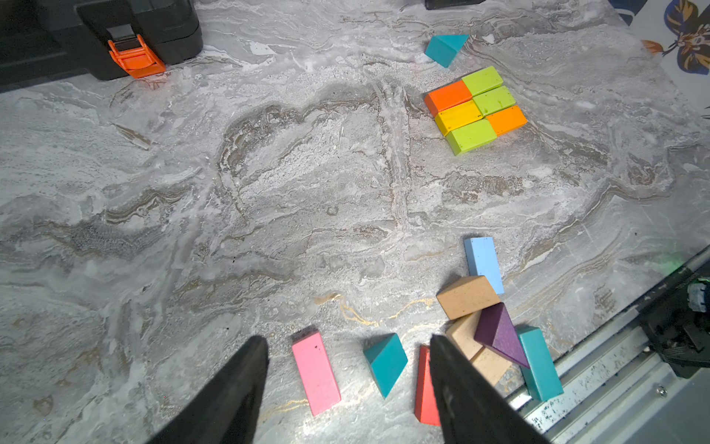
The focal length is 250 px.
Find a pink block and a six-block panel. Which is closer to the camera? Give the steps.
Pink block: at (315, 372), depth ≈ 23.6 cm
Six-block panel: at (474, 109), depth ≈ 33.7 cm
Depths: 23.6 < 33.7
Answer: pink block
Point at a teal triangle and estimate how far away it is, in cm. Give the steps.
Location: (446, 49)
Opposite edges: (434, 36), (458, 52)
Span in pixels = √((458 − 434)² + (52 − 36)²) = 29 px
Physical span ≈ 4.0 cm
Depth = focal length × physical span ÷ span in pixels = 250 × 4.0 ÷ 29 = 34.5 cm
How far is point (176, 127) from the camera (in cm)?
29.6
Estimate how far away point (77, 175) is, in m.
0.268
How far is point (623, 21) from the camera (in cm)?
45.2
